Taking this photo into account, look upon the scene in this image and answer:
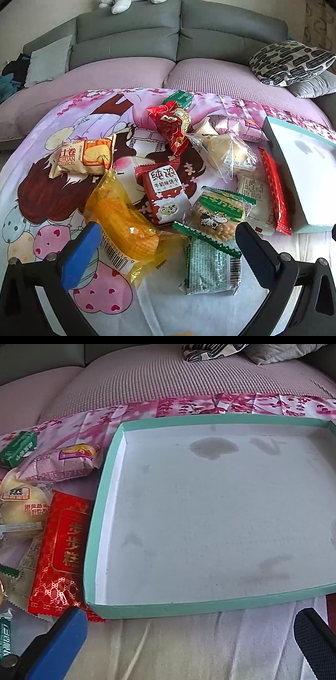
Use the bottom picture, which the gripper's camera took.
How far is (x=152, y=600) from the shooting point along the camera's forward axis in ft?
0.581

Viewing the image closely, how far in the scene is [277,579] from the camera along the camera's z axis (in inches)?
6.89

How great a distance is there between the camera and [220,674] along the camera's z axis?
137mm

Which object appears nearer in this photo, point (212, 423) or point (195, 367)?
point (212, 423)

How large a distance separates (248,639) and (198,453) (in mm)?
209

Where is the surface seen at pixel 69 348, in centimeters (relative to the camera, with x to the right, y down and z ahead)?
(-40.7, -66.5, 79.5)

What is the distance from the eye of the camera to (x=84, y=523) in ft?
0.689

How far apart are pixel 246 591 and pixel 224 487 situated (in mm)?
112

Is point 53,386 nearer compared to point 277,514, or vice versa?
point 277,514

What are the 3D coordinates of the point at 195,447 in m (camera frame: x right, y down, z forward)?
(0.033, -0.079, 0.296)

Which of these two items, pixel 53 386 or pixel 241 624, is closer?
pixel 241 624

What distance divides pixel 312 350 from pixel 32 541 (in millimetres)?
729

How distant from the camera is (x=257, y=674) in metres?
0.133

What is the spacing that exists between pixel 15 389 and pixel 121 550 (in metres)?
0.838

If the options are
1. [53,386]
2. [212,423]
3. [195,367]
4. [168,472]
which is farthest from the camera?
[53,386]

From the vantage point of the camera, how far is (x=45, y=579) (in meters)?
0.166

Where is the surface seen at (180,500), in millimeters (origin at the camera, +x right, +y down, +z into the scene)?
(12, -11, 240)

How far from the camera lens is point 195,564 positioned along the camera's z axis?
19.3 centimetres

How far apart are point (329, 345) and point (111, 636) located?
78.7cm

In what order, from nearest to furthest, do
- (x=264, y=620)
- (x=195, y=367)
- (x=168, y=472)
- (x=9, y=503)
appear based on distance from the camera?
(x=264, y=620) < (x=9, y=503) < (x=168, y=472) < (x=195, y=367)

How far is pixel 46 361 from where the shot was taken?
798 mm

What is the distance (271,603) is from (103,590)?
4.98 inches

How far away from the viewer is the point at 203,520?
0.220 meters
